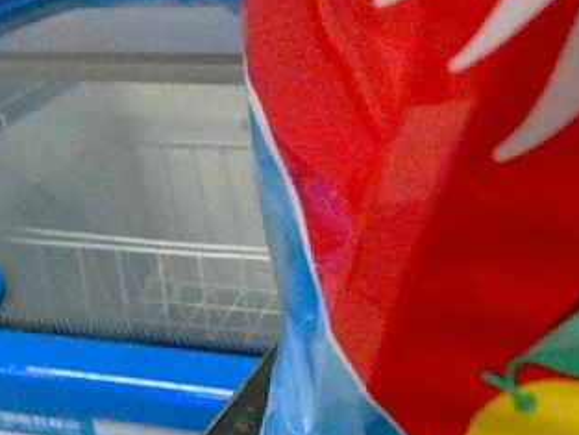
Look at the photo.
- Estimate depth: the drink at column 566, row 150.
- 5 centimetres
- Camera-to-spot at pixel column 52, row 410 range?
- 33 centimetres
- What's the depth to the spot at pixel column 578, row 278?
- 5 centimetres
- What's the depth of the spot at pixel column 498, row 317 in this frame?
- 6 centimetres
- is the camera less than 10 centimetres away from the spot at pixel column 535, row 352
(Y/N)
- Y
